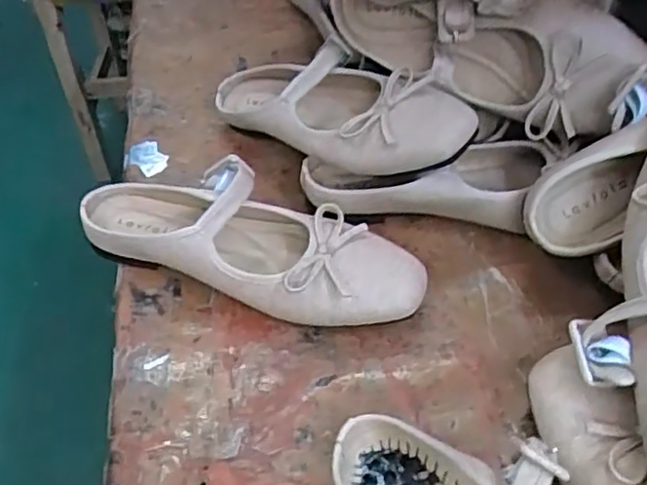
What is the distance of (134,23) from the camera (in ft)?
2.33

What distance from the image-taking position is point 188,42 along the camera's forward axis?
0.68m

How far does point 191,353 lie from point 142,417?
0.05 metres

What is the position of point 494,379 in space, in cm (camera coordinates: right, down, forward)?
(10.4, 8.3, 39.9)

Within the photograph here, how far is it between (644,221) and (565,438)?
0.416 ft

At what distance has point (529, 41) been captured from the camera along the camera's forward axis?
1.469 feet

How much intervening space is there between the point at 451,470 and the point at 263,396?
0.393 ft

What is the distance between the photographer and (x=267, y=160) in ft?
1.77

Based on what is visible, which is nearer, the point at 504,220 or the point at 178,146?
the point at 504,220

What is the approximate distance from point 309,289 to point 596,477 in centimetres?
18.3

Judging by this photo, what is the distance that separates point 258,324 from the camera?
0.43 metres

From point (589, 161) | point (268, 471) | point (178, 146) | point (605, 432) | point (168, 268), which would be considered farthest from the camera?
point (178, 146)

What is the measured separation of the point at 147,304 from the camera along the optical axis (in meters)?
0.45

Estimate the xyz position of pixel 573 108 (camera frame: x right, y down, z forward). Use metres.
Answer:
(0.166, -0.089, 0.435)

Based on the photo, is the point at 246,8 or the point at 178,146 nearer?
the point at 178,146

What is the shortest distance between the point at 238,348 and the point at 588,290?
0.23 meters

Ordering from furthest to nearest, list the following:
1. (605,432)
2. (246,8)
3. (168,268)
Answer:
(246,8)
(168,268)
(605,432)

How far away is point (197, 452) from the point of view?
0.37m

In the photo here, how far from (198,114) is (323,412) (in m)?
0.31

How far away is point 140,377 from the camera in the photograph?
411mm

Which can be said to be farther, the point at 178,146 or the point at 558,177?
the point at 178,146

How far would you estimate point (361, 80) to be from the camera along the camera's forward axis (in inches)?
19.97

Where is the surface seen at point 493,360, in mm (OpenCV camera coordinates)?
(106, 74, 406)
